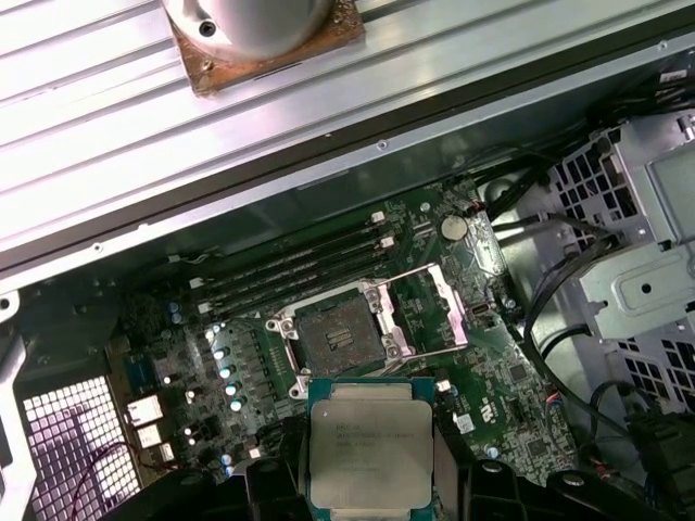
1. Is distance camera to the spot at 164,161 smaller than 20 cm?
Options: No | Yes
No
2. Guess how far the spot at 267,139 is from the lens.
Options: 35.9 cm | 19.9 cm
35.9 cm
3. What's the length of the vector from the cpu cover at 430,308 to the spot at 542,24?
Options: 12.2 cm | 25.7 cm
25.7 cm
4. I'm wondering how far the spot at 267,139 is from the spot at 254,375.
Options: 10.0 cm | 19.1 cm | 36.6 cm
19.1 cm
5. What's the straight distance from the spot at 111,278 over to the spot at 586,224?
Options: 33.7 cm | 48.6 cm | 16.2 cm | 23.4 cm
33.7 cm
6. What's the camera's distance to the cpu cover at 430,308?
Options: 33.8 cm | 62.3 cm
33.8 cm
